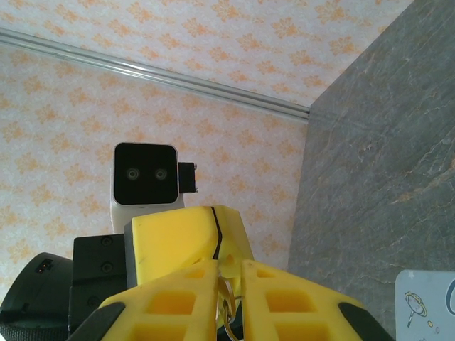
**Current distance from fingertips to the box @ <426, 306>?
(A) 9.8 cm
(B) 18.7 cm**
B

**How much further along its pointing direction must the tool tip go to reach the level of the key @ <229, 302>?**
1.0 cm

**Which one, up or down in the camera frame, makes the tool point straight at the key @ <229, 302>?
(A) down
(B) up**
A

